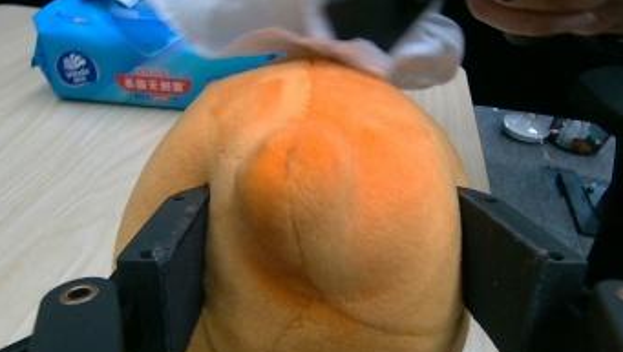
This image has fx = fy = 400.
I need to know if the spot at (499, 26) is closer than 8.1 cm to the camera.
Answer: No.
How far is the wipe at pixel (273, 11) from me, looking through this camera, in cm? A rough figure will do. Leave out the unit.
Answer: 10
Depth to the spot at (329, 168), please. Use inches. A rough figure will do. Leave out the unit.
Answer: 3
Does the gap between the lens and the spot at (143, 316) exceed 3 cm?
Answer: Yes.
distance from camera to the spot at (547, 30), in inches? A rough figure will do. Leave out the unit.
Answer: 7
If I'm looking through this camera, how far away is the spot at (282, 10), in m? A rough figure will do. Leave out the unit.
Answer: 0.10
